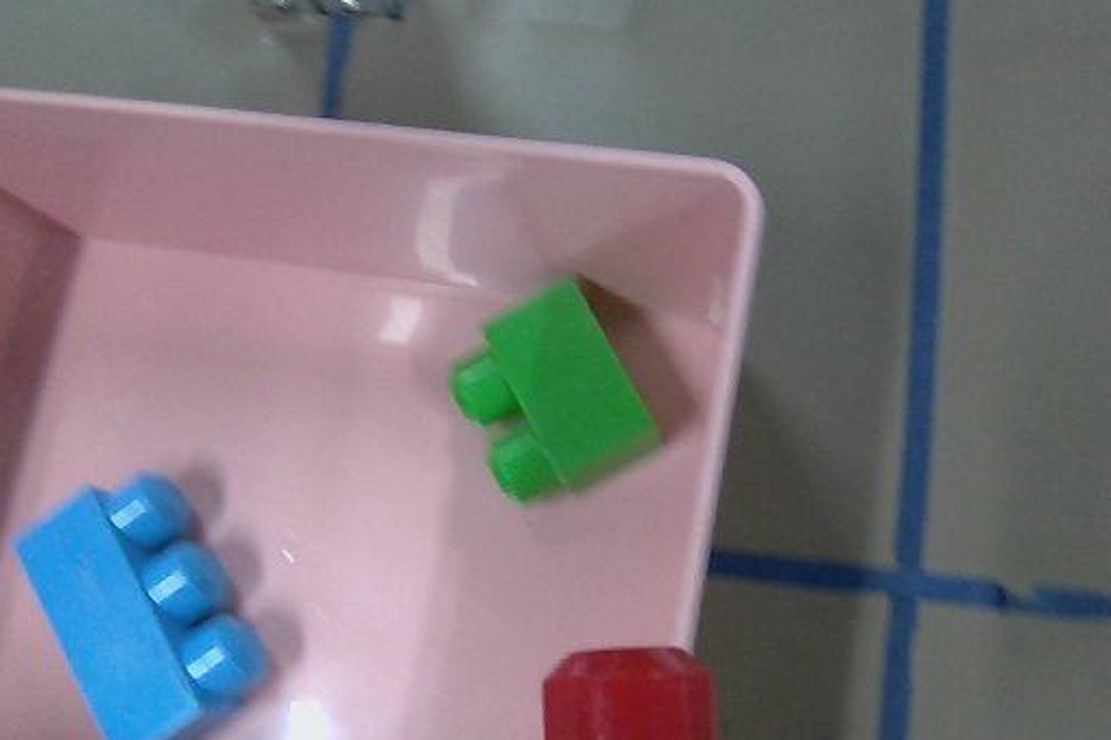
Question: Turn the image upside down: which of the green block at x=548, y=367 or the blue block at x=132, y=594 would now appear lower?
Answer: the green block

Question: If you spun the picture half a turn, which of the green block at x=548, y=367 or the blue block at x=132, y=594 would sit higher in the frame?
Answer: the blue block

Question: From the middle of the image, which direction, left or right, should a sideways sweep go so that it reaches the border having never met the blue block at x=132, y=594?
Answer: right

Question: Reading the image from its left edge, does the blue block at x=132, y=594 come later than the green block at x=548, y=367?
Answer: no

